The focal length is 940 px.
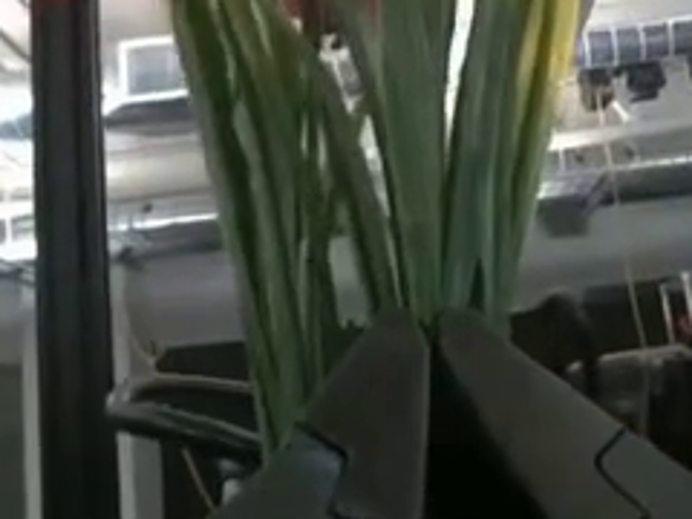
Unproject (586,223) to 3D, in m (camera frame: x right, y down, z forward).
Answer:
(1.207, -0.188, 4.688)

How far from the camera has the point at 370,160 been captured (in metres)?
0.118

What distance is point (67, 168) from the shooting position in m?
0.568

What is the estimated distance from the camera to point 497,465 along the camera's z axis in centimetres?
7.8

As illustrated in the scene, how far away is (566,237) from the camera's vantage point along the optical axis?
15.326 ft

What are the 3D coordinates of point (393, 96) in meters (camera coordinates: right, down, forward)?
(0.006, -0.021, 0.118)

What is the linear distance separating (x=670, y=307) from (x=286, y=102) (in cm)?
451.6

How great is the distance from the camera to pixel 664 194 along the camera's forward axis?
184.01 inches

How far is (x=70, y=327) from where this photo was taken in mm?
551

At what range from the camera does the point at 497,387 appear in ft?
0.280

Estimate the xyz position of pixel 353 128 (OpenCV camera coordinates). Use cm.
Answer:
(0.1, -1.7, 11.9)

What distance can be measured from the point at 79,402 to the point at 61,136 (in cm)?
16.1

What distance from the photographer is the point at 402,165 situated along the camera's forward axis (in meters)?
0.119

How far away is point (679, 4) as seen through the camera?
3.979m
